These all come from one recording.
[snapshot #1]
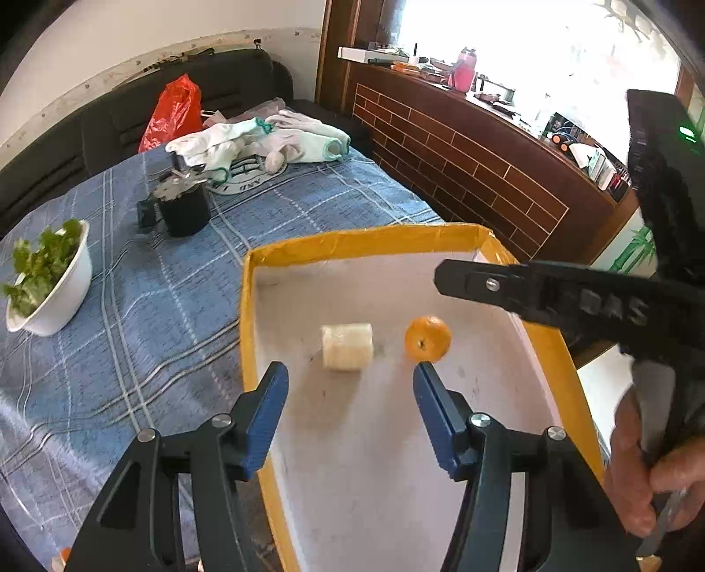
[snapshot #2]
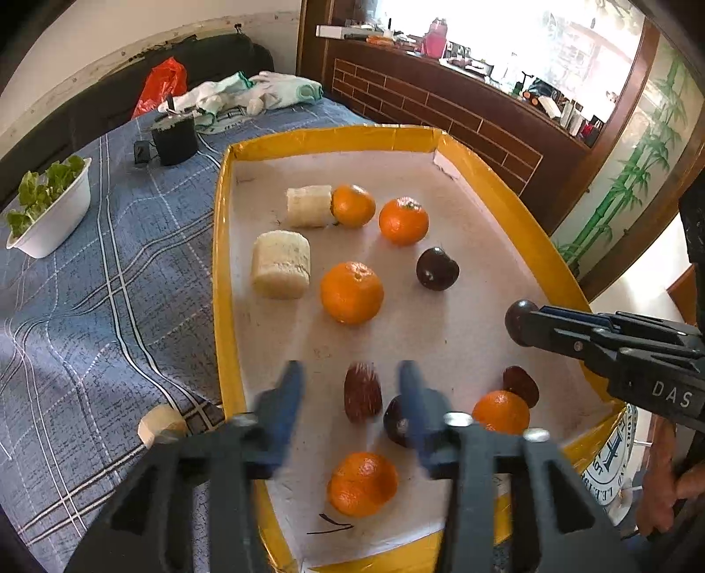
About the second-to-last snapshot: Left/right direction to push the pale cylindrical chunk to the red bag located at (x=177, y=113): left.
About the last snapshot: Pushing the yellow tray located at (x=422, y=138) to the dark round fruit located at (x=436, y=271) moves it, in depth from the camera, closer
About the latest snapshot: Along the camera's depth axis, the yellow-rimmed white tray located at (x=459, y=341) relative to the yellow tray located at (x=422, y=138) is closer.
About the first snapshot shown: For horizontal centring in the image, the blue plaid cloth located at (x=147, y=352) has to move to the right.
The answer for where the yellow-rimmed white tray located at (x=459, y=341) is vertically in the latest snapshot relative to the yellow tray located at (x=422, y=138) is down.
